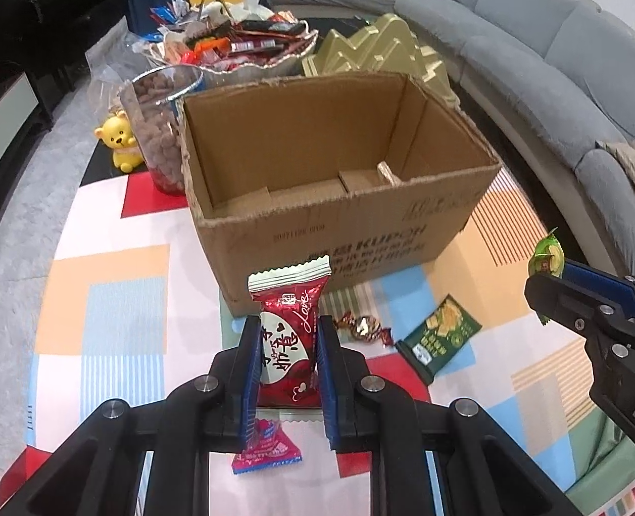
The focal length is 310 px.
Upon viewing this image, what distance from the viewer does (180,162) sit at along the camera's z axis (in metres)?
0.32

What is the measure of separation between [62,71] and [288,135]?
6.639ft

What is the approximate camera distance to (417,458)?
0.06m

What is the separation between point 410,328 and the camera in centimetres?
29.5

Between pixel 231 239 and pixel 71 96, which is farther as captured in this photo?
pixel 71 96

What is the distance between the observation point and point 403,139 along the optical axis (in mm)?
330

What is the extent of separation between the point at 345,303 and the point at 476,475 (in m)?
0.26

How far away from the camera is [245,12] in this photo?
558 millimetres

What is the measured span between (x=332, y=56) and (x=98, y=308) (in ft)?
1.30

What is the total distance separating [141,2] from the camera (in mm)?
1441

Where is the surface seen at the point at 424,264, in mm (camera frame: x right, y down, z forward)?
(120, 8, 335)

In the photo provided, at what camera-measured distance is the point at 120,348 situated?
25.6 centimetres

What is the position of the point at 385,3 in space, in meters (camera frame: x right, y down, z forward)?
(0.442, -1.466, 1.329)

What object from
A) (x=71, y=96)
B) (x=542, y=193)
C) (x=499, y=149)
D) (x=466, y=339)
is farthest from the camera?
(x=71, y=96)

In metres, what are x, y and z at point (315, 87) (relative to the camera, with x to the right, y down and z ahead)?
(0.001, -0.158, 0.257)

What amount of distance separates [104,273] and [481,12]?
88.37 inches

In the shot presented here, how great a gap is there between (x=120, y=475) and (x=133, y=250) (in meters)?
0.32

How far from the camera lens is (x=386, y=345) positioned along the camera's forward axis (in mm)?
284

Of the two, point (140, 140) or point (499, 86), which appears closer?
point (140, 140)

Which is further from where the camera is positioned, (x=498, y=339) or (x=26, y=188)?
(x=26, y=188)

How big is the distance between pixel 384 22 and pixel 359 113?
5.46 inches

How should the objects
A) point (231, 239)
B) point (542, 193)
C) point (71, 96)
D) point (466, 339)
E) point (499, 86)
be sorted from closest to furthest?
point (231, 239)
point (466, 339)
point (499, 86)
point (542, 193)
point (71, 96)

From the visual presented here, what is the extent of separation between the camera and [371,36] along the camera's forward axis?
302 millimetres
